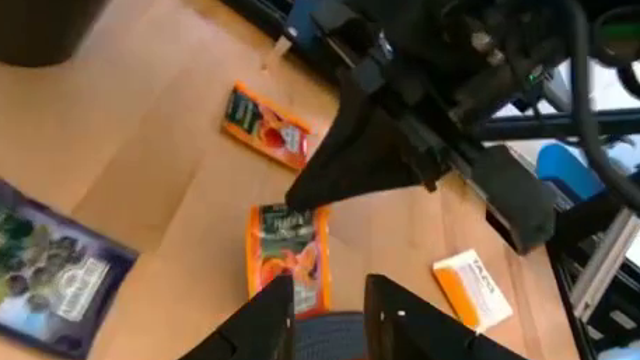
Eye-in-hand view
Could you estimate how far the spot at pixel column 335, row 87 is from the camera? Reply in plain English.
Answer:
Maybe 19.1 inches.
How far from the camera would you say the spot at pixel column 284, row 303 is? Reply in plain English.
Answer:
I'd say 3.3 inches.
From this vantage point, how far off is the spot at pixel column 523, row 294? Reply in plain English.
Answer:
The depth is 18.6 inches.
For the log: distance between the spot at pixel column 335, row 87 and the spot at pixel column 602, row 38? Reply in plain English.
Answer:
Estimated: 11.9 inches.
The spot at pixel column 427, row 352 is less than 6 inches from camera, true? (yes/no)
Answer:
Yes
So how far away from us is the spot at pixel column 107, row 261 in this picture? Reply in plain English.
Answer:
8.6 inches.
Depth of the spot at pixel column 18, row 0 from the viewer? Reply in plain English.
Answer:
About 8.5 inches from the camera.
